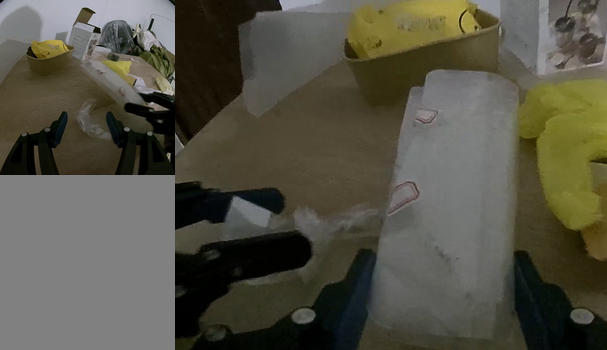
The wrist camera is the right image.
Input: Tell me if the point at <213, 77> is farther away than the point at <395, 301>.
Output: Yep.
Input: How far away does the point at <311, 175> sit from the point where this was shot, in millimetres?
Output: 263 millimeters.
Input: What is the distance between the camera and the long translucent white foam block near <451, 200>, in millimetres?
Output: 120 millimeters.
Input: Give me the depth of the point at <383, 19>. In millimetres, please.
Output: 294 millimeters.
Input: Taking depth into account, what's the distance between the long translucent white foam block near <451, 200> and the point at <500, 302>, in millimetres?
Output: 44 millimeters.
Input: quick q: the point at <500, 302> under 180 millimeters from the cam?
Output: Yep.
